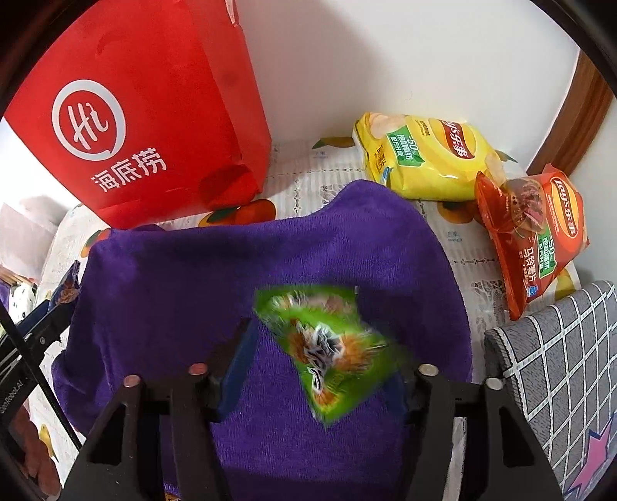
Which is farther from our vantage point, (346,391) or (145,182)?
(145,182)

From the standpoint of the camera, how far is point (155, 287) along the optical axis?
0.19 metres

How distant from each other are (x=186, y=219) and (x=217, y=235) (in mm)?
87

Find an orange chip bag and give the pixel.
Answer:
[535, 231]

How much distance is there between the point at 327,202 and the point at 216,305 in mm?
138

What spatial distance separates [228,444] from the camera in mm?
127

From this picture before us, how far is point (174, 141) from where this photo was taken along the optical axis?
0.450ft

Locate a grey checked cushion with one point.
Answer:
[555, 366]

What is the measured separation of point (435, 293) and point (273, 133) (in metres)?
0.26

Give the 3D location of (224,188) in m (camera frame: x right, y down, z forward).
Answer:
(-0.081, -0.068, 0.198)

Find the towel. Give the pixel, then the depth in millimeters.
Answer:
[231,262], 183 millimeters

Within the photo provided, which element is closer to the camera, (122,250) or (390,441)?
(390,441)

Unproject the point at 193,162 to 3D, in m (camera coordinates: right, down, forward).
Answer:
(-0.096, -0.081, 0.161)

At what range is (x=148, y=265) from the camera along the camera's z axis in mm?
189

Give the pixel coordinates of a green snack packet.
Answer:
[328, 346]

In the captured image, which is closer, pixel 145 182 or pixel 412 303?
pixel 412 303

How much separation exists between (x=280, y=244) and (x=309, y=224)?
0.086 ft

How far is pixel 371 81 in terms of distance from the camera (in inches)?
7.95

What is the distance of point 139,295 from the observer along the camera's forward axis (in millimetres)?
184

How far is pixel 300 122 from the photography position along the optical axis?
0.25m

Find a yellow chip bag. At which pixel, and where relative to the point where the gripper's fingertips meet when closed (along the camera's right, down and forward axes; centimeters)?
[427, 158], offset (10.2, -13.0, 5.1)

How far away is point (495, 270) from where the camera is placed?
174mm
